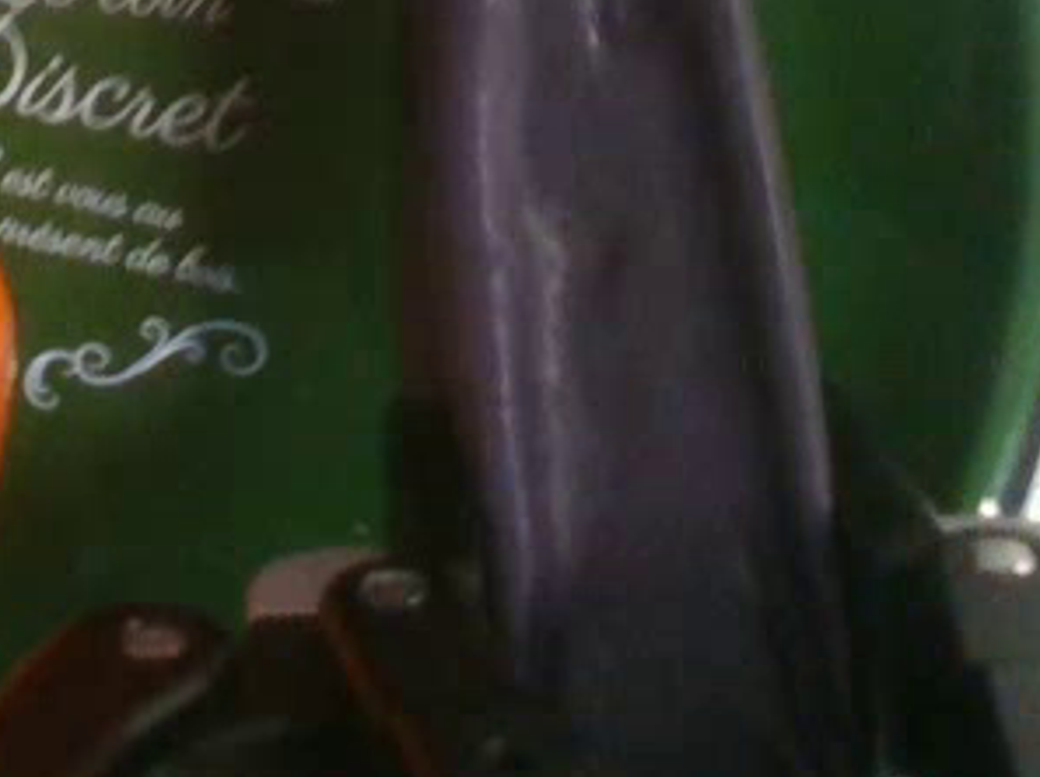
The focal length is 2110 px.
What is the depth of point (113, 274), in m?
0.24
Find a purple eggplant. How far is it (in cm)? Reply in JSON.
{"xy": [586, 85], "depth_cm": 16.9}
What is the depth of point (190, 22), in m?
0.25
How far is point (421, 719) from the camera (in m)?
0.12
